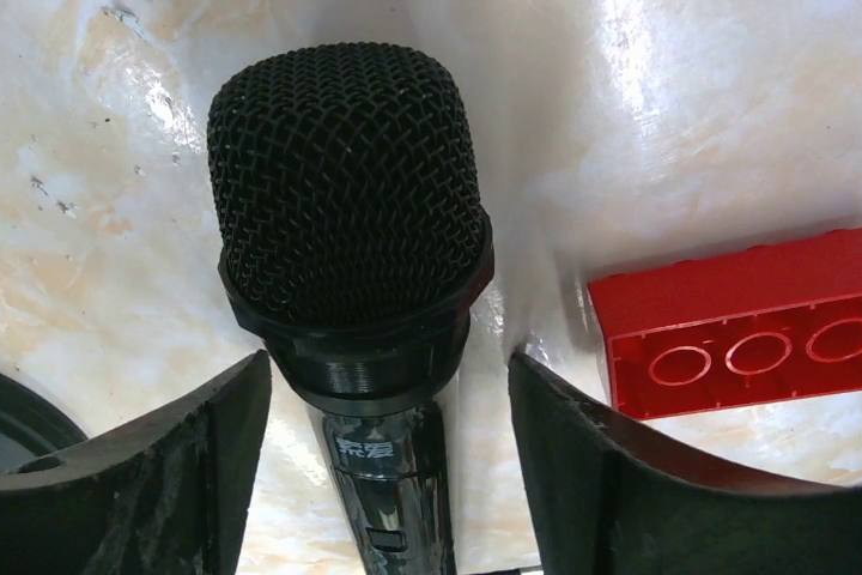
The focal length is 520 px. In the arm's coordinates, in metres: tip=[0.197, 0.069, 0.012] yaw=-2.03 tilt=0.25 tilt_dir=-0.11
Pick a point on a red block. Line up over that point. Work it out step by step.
Red block: pixel (766, 324)
Where the gripper would land: (388, 362)
Offset right in the image ≈ 0.083 m
Offset up in the image ≈ 0.035 m
Image right, in the arm's axes = (cos(yaw), sin(yaw)) = (cos(-2.03), sin(-2.03)) = (-0.443, -0.896)
Image up, in the arm's axes = (-sin(yaw), cos(yaw)) = (0.896, -0.443)
Move = offset right × image right + offset up × image up = 0.083 × (-0.443, -0.896) + 0.035 × (0.896, -0.443) = (-0.005, -0.090) m
New position = tip + move = (0.197, 0.069) + (-0.005, -0.090) = (0.192, -0.021) m
Length of the move = √((-0.005)² + (-0.090)²) = 0.090 m
Already lined up (within 0.02 m)? 0.090 ≥ 0.02, so no
